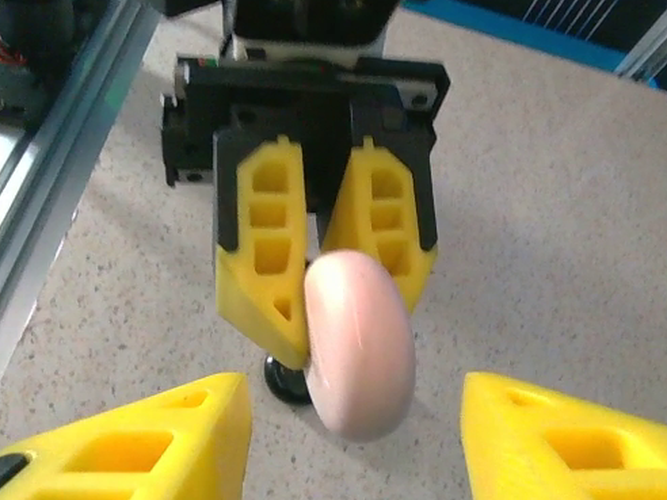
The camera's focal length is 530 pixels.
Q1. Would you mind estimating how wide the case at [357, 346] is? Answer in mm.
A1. 27 mm.

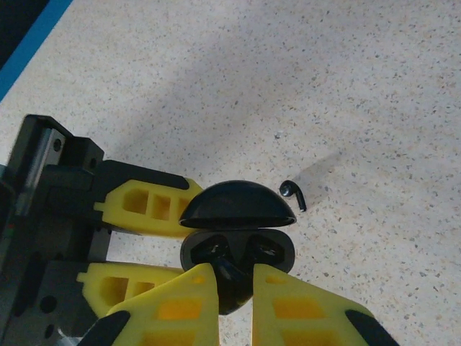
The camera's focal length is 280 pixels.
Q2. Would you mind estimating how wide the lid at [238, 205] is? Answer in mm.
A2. 20 mm.

